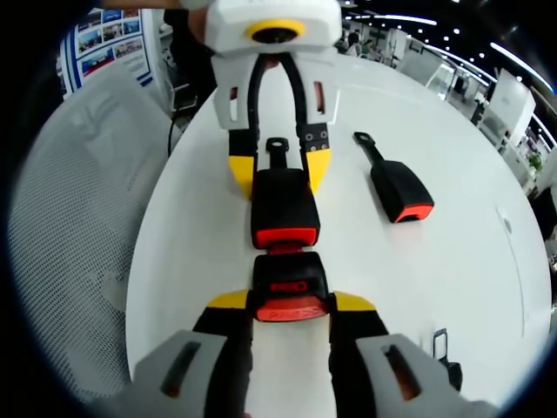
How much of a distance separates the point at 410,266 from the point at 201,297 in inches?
7.15

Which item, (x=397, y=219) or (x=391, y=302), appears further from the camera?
(x=397, y=219)

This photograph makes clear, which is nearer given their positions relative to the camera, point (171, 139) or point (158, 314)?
point (158, 314)

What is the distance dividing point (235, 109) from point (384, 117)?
32.2 cm

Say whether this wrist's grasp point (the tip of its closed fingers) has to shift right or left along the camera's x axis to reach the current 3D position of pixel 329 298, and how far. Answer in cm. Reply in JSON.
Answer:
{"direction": "right", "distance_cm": 2.4}

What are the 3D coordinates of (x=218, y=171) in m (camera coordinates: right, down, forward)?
(-0.077, -0.047, 0.197)

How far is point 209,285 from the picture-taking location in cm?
12.9

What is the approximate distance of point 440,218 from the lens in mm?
164

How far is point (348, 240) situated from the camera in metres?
0.152

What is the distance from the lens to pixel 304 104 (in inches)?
4.71

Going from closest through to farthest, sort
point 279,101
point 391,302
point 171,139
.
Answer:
point 391,302, point 171,139, point 279,101

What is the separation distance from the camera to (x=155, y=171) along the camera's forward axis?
21.0 cm

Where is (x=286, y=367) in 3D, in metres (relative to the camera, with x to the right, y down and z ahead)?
(0.001, 0.108, 0.095)

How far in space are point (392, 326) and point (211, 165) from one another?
0.812 feet

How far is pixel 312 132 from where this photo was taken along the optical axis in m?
0.132

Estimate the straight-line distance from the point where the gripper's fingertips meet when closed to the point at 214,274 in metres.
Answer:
0.062

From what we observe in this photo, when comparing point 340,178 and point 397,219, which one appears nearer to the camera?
point 397,219

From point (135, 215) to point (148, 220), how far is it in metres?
0.037

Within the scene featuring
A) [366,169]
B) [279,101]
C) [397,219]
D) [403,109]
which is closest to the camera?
[397,219]

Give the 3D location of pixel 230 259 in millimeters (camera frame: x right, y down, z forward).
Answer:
(-44, 38, 141)

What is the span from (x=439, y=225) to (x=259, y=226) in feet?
0.660

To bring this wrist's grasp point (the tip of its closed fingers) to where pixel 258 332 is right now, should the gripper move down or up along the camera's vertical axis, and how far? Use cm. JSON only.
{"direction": "down", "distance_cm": 2.3}

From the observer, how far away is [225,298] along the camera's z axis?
9.1 centimetres

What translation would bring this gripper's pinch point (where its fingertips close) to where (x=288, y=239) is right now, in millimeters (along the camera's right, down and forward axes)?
(-2, -43, 5)

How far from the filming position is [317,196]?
0.178 m

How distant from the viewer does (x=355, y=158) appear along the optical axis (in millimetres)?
213

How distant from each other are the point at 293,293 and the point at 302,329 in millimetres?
37
